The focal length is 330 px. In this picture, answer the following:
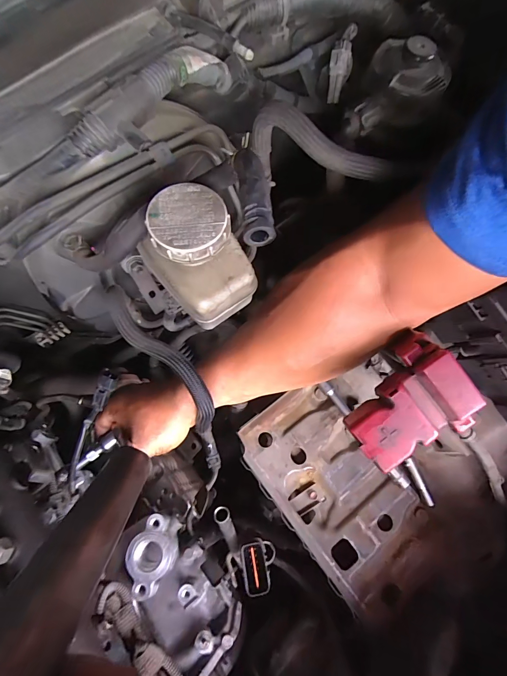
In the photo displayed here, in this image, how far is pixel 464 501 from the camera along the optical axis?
426mm

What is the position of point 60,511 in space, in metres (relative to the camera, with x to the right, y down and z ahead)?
(-0.191, 0.172, 0.329)

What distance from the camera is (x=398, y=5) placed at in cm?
32.1

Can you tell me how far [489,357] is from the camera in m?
0.302

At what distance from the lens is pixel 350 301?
0.270 metres

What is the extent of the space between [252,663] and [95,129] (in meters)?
0.571

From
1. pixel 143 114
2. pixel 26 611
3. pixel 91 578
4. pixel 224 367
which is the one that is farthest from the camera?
pixel 224 367

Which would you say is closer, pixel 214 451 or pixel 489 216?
pixel 489 216

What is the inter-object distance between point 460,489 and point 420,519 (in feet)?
0.209

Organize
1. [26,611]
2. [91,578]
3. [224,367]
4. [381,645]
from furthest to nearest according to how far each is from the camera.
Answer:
[381,645] → [224,367] → [91,578] → [26,611]

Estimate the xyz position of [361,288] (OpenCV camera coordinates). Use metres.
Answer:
(0.086, -0.039, 0.266)

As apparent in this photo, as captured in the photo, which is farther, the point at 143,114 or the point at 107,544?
the point at 143,114

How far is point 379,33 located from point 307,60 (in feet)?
0.238

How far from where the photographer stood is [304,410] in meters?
0.459

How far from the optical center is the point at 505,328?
27.1 centimetres

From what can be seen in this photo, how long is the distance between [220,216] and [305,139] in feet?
0.322

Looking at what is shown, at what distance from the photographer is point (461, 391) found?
0.829 ft

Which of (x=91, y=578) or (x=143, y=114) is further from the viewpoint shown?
(x=143, y=114)

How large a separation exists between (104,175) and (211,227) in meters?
0.116

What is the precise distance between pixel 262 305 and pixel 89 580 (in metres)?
0.229

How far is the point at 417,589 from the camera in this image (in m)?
0.401

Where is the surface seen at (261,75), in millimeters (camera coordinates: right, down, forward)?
(8, -273, 345)

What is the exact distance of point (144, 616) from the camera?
1.057 feet
